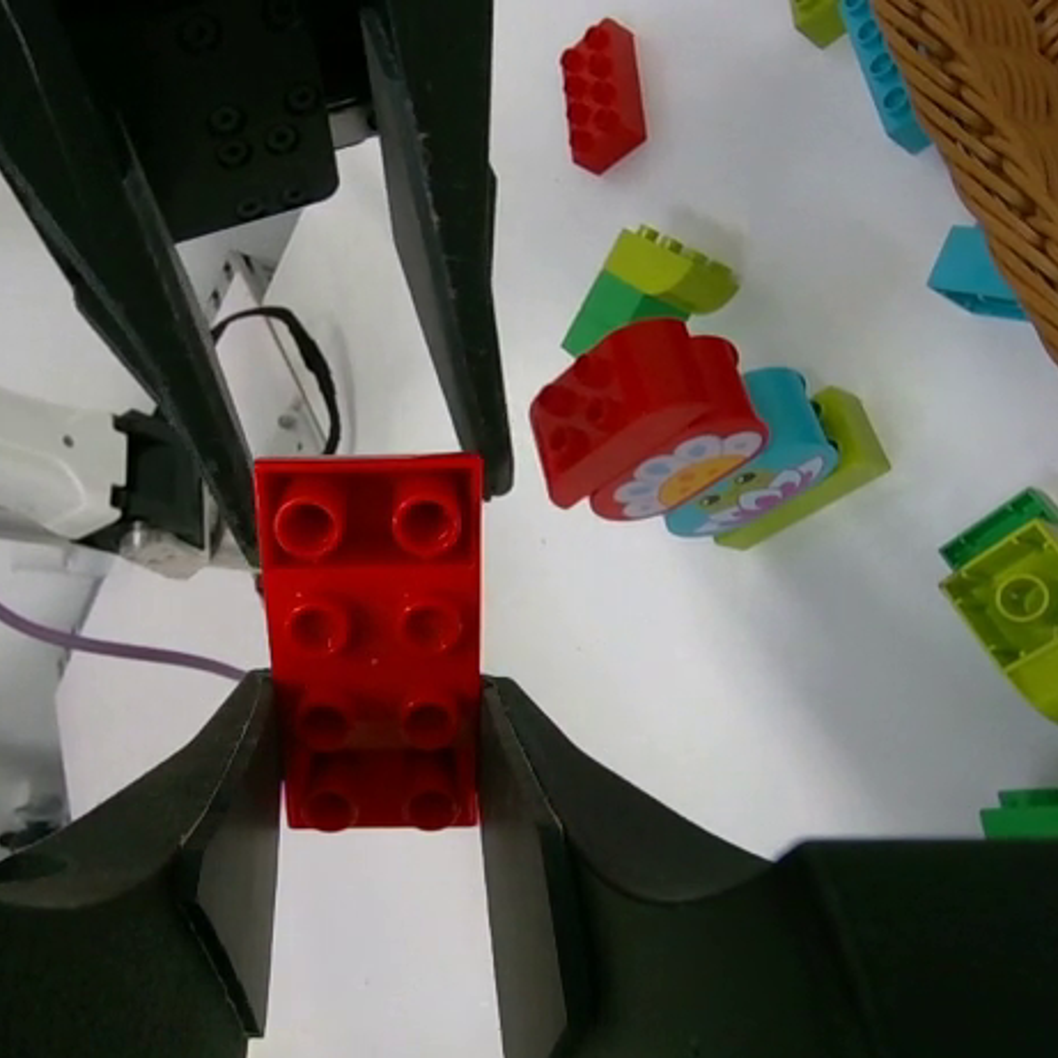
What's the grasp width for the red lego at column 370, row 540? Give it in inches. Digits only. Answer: 1.2
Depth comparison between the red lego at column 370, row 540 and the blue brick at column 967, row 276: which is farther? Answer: blue brick
